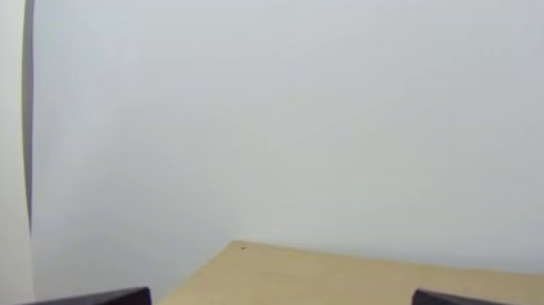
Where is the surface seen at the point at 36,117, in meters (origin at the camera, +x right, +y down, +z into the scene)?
(-0.401, -0.066, 0.682)

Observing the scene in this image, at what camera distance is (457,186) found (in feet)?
1.729

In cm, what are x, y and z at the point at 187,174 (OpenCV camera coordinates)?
(-11.8, 3.1, 61.7)

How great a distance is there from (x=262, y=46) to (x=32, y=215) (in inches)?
19.78

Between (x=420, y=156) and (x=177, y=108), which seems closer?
(x=420, y=156)

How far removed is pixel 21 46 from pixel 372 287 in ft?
2.234

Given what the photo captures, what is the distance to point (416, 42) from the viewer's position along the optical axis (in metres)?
0.521

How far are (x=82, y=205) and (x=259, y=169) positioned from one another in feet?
1.014

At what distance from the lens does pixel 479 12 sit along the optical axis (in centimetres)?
49.5

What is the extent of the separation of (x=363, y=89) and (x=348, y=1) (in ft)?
0.375

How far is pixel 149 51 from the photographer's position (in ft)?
2.013

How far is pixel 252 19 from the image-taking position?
1.873 ft

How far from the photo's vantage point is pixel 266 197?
591 millimetres

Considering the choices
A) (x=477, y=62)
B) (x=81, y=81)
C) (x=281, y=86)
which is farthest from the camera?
(x=81, y=81)

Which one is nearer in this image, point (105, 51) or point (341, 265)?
point (341, 265)

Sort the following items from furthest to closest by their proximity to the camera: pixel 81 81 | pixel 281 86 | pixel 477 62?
pixel 81 81 → pixel 281 86 → pixel 477 62

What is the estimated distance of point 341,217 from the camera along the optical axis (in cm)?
56.8

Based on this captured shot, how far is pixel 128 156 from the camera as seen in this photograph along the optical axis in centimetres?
63.9

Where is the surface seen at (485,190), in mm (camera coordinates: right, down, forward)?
(271, 45, 518)

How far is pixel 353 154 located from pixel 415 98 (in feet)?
0.348

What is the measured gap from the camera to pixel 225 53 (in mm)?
585

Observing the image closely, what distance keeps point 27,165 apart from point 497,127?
73.8 cm

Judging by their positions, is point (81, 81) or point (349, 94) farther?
point (81, 81)
